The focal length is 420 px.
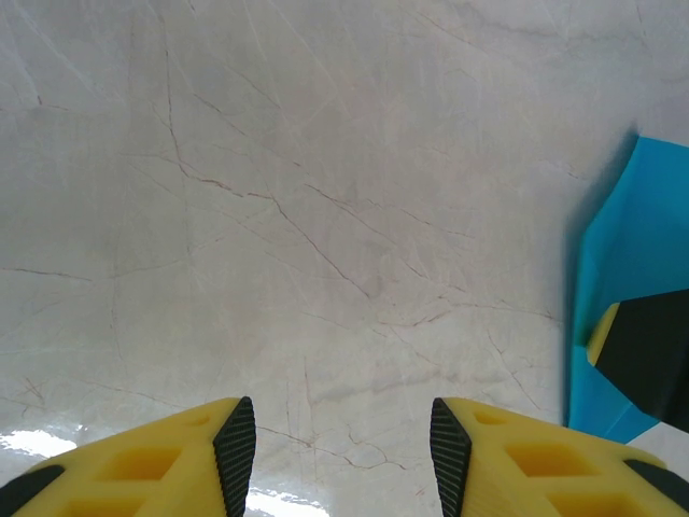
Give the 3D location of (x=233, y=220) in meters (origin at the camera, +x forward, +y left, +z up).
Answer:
(0.162, 0.040, 0.015)

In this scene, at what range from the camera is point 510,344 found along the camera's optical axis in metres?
0.222

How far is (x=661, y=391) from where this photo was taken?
177 millimetres

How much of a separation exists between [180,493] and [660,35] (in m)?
0.350

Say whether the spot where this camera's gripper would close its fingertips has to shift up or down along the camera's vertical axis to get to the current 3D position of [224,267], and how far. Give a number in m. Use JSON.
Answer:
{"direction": "up", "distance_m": 0.032}

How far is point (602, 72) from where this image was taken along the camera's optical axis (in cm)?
24.4

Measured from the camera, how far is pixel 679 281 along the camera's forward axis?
23.6 centimetres

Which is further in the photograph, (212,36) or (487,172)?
(487,172)

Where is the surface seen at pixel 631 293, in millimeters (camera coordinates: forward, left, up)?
(241, -169, -19)

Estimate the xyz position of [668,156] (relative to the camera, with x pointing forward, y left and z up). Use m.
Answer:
(0.249, -0.197, 0.062)

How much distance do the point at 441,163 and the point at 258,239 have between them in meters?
0.095

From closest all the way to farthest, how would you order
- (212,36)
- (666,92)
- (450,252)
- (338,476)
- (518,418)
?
(518,418), (212,36), (338,476), (450,252), (666,92)

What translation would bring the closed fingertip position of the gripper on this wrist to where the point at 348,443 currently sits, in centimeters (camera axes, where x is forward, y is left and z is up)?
(9.2, -0.4, -4.5)

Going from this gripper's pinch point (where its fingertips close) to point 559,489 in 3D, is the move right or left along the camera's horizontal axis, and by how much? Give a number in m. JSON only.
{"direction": "right", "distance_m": 0.029}

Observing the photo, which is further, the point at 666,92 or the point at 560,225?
the point at 666,92

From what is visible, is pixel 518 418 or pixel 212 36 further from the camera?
pixel 212 36

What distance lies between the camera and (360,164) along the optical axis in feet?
0.601

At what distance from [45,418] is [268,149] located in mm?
122

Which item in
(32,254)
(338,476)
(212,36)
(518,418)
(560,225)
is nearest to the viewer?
(518,418)

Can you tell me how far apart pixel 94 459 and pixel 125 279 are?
94 mm

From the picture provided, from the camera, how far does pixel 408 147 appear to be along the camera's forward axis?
0.632 ft

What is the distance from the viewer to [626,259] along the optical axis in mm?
244

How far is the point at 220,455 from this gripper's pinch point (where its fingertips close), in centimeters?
3.0

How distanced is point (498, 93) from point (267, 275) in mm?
149

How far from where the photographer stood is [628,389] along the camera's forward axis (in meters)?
0.190

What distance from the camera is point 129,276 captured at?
14.8cm
